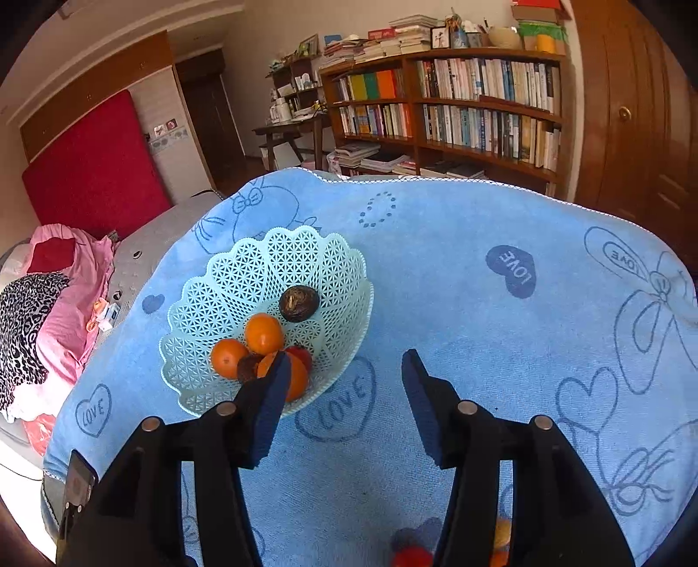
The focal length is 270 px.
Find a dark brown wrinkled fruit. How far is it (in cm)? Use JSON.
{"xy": [299, 302], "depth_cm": 25.8}
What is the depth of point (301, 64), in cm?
178.8
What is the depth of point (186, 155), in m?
2.73
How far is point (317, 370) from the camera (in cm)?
21.9
